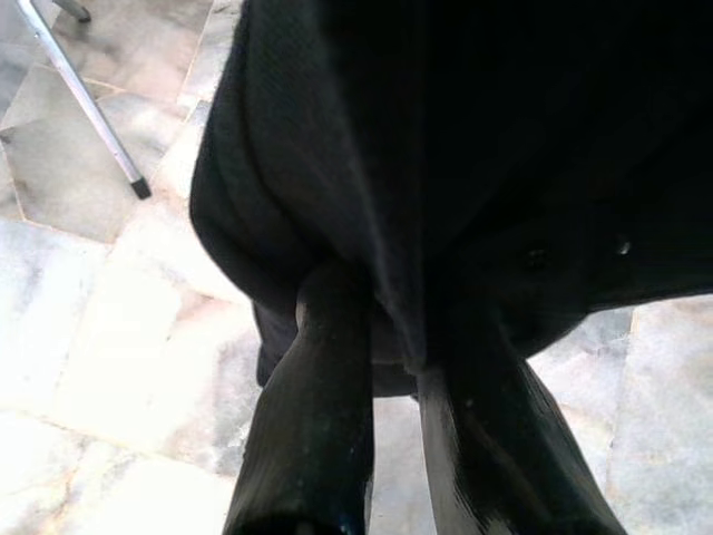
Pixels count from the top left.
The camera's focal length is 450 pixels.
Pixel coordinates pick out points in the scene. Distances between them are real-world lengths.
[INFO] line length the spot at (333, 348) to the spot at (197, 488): 682 millimetres.
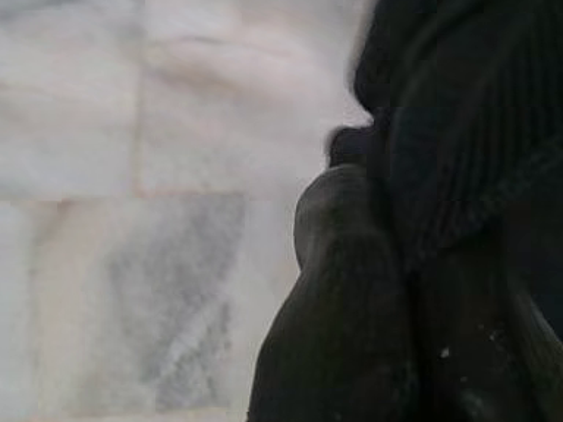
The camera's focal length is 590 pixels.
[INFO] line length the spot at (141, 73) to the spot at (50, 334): 320 millimetres.
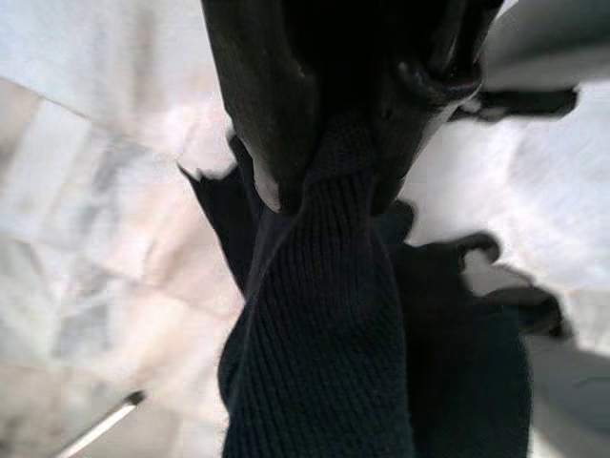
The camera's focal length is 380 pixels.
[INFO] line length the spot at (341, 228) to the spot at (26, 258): 978 millimetres.
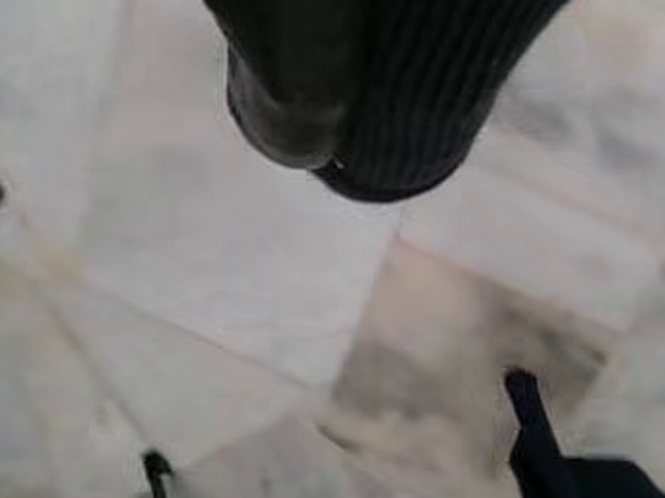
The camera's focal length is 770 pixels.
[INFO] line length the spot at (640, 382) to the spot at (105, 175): 668 millimetres.
